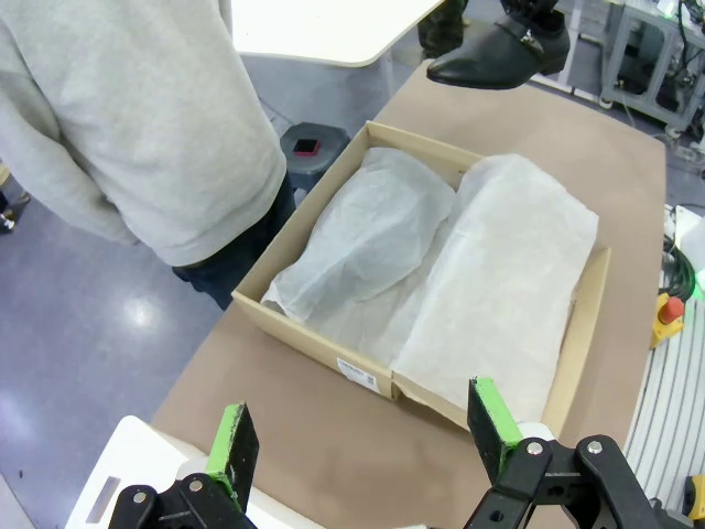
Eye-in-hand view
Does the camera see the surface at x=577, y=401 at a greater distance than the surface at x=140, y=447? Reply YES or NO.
YES
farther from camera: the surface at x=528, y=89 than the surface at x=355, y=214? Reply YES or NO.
YES
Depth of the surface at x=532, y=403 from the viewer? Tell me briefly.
The surface at x=532, y=403 sits 44.1 cm from the camera.
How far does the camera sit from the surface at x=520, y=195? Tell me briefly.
The z-distance from the camera to the surface at x=520, y=195 is 48.2 cm.
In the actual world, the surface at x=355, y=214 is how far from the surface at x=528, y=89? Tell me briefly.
As the crow flies, the surface at x=355, y=214 to the surface at x=528, y=89 is 57.5 cm.
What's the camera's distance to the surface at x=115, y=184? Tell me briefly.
The depth of the surface at x=115, y=184 is 53.2 cm.
